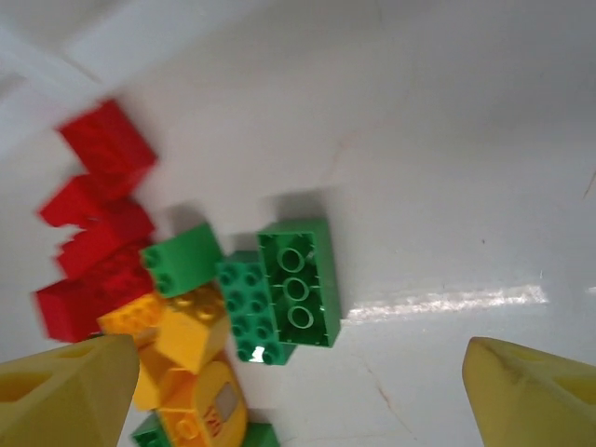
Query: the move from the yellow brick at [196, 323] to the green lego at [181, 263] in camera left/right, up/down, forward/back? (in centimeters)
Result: 1 cm left; 3 cm up; 0 cm forward.
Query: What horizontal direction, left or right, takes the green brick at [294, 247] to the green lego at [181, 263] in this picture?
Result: Left.
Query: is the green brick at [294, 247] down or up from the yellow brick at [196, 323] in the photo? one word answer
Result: Up.
